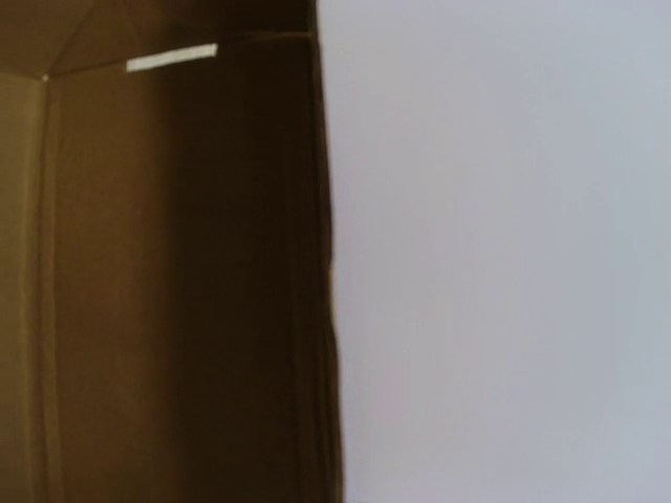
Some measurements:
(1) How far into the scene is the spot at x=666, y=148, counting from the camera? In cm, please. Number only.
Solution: 27.9
